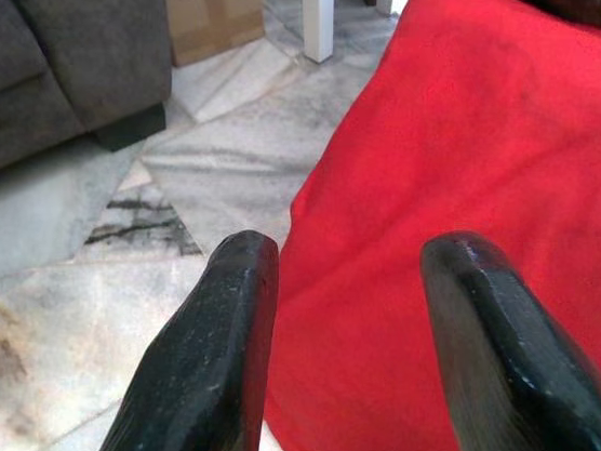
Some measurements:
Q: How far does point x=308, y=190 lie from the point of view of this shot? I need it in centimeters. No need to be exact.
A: 41 centimeters.
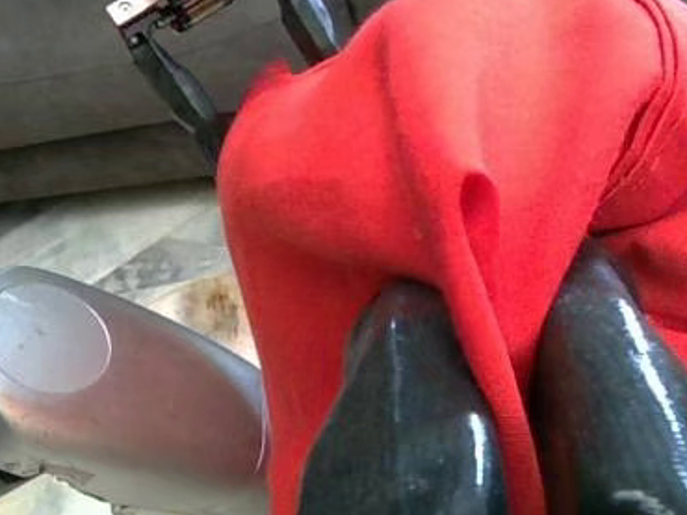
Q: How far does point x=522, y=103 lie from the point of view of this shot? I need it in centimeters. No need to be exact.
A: 8 centimeters.
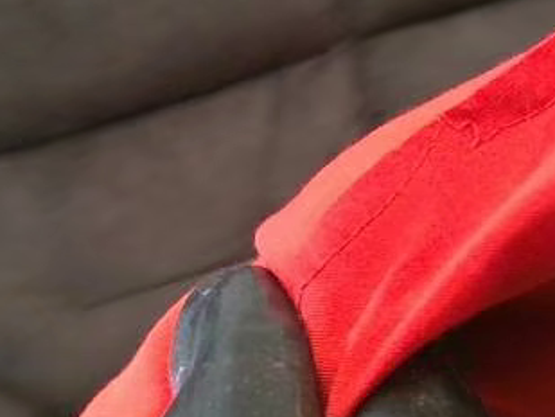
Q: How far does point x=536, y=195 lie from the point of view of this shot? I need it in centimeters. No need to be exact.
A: 7 centimeters.
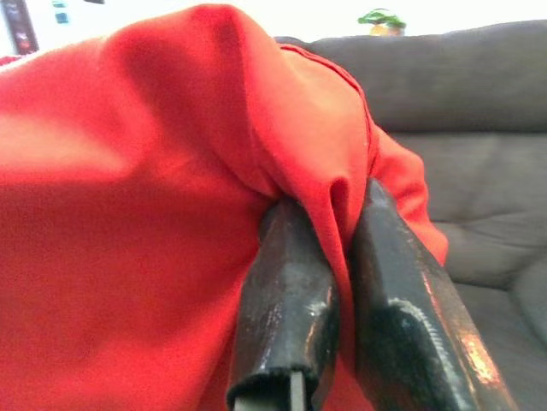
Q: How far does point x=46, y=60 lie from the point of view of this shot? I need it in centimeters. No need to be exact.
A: 9 centimeters.
